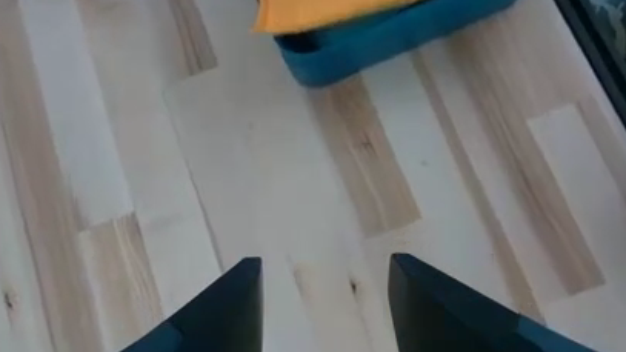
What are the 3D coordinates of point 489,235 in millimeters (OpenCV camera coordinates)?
(110, 38, 319)

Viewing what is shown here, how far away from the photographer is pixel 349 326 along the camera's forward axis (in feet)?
1.015

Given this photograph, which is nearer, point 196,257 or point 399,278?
point 399,278

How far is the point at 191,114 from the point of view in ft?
1.140

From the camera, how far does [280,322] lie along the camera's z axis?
12.26 inches

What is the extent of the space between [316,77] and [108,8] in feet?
0.580

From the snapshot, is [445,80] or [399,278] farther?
[445,80]

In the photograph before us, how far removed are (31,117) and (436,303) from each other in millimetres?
360

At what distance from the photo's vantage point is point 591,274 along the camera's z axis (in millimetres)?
312

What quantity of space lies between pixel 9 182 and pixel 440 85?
0.310m

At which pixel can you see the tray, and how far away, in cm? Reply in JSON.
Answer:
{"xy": [442, 16], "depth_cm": 31.3}

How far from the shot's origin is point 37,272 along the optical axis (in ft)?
1.066

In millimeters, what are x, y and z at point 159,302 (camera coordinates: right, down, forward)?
(-101, 83, 317)

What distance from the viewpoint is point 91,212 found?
1.094ft

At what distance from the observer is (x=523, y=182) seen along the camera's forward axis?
327mm

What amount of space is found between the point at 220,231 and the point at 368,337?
0.116 m

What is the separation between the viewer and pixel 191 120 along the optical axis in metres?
0.346

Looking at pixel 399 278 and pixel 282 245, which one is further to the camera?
pixel 282 245
